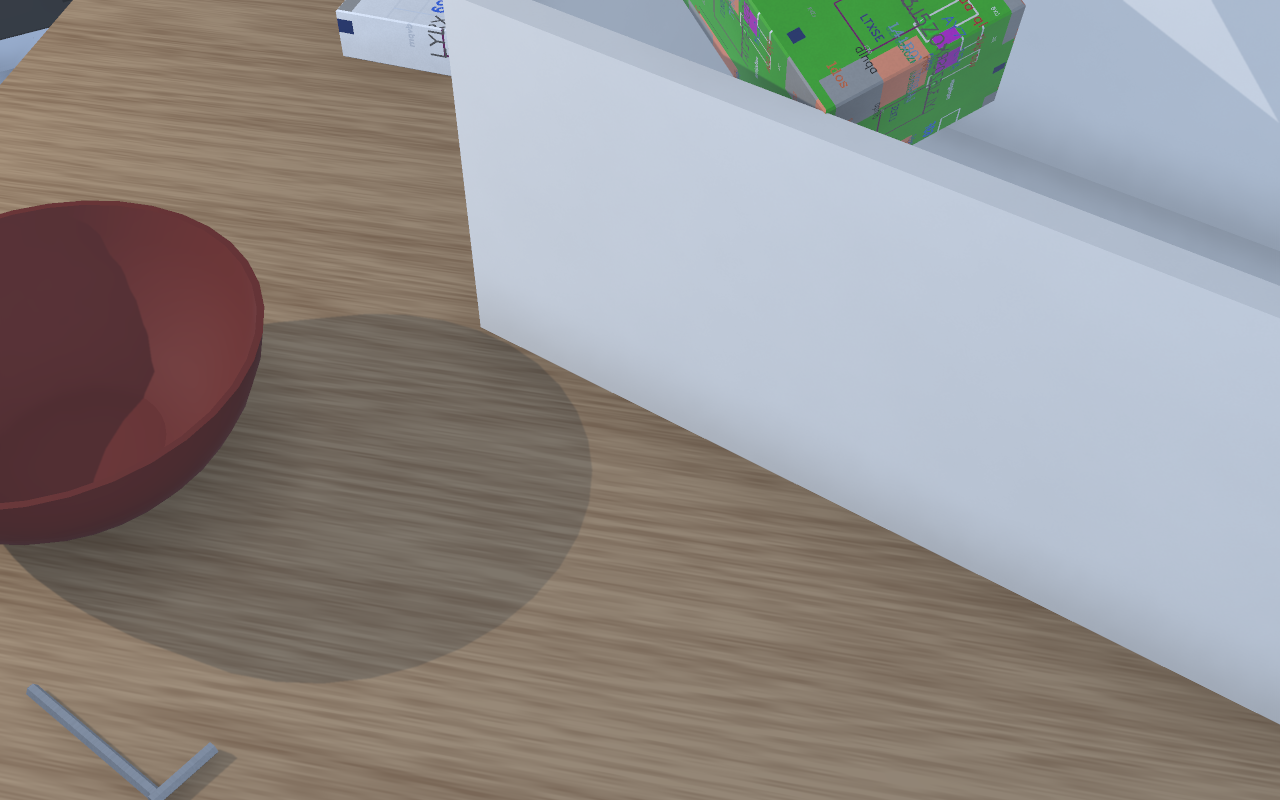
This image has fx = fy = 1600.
Point (395, 302) is more remote from the camera than point (999, 315) by twenty centimetres.
Along the camera's viewing axis, the hex key at (116, 757) is fifty-six centimetres out.
The distance separating the hex key at (116, 757) and point (1032, 302) is roughly thirty-five centimetres.
